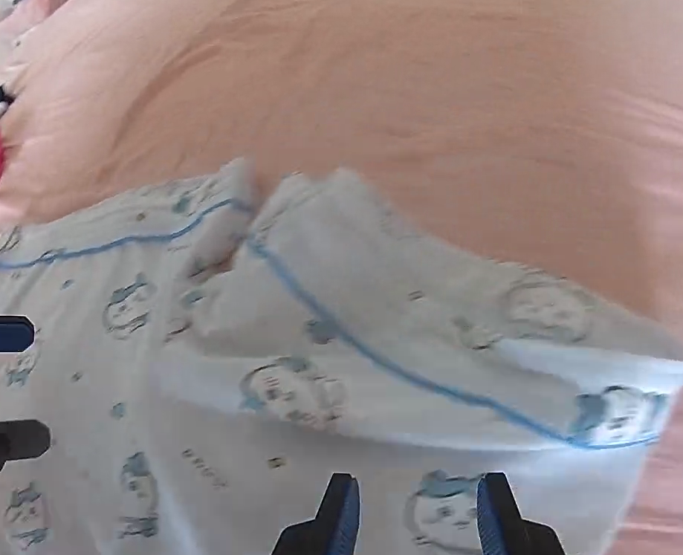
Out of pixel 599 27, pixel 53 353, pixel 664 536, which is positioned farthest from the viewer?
pixel 599 27

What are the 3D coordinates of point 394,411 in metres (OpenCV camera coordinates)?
(0.017, 0.045, 0.150)

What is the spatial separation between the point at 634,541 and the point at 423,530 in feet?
0.250

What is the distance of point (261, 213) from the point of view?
215mm

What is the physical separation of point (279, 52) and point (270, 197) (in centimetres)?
14.9

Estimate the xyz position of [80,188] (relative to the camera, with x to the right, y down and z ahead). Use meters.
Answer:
(-0.190, -0.072, 0.293)

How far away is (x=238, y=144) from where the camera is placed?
26.2 cm

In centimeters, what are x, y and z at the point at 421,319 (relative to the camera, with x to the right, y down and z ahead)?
(2.9, 1.5, 16.6)

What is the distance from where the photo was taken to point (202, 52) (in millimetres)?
346

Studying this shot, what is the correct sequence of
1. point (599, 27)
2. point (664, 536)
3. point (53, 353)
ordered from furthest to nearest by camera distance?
point (599, 27) → point (53, 353) → point (664, 536)

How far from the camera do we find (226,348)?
181 millimetres

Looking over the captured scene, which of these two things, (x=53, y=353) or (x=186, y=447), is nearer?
(x=186, y=447)

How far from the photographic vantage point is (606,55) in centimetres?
24.5

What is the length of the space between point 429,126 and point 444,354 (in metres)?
0.133

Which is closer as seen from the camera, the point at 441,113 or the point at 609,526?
the point at 609,526

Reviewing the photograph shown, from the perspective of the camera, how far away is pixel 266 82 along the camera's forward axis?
0.291 meters

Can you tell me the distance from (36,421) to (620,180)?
0.323 metres

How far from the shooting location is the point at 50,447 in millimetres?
193

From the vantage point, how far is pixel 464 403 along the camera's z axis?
14.5 cm

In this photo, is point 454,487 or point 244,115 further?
point 244,115

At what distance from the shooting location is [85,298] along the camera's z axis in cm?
23.2

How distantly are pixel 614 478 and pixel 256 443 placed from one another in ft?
0.432

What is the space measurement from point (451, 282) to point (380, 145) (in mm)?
97
